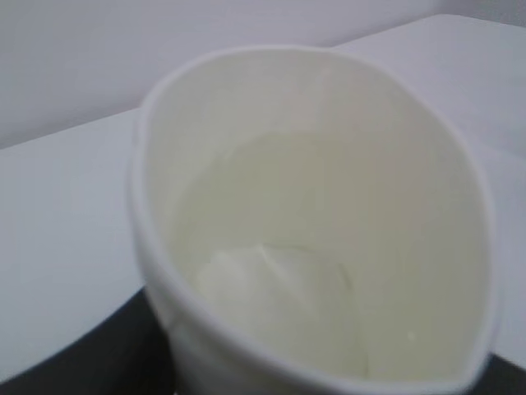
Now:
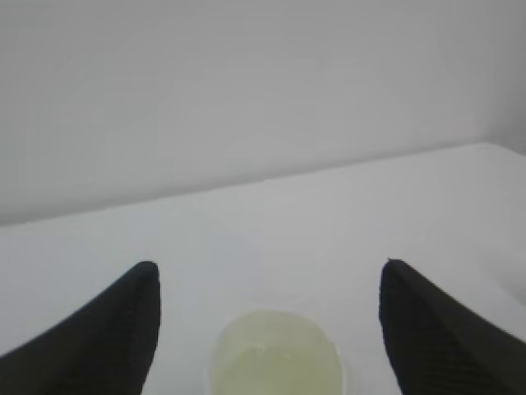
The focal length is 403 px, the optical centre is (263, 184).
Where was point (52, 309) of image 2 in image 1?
out of view
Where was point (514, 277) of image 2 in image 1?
out of view
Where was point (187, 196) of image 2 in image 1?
[90, 129]
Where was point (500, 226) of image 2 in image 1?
[495, 97]
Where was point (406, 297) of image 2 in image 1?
on the gripper
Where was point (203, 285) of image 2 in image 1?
[125, 244]
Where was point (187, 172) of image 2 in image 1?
[86, 99]
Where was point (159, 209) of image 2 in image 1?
[49, 152]
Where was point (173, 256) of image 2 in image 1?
[74, 211]
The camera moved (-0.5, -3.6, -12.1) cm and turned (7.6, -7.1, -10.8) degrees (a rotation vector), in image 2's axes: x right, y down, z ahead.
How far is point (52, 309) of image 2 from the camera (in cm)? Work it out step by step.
In image 1: out of view, so can't triangulate
Depth by eye ≈ 31.4 cm
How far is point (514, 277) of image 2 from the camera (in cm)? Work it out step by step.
In image 1: out of view, so can't triangulate
Depth by eye ≈ 40.4 cm
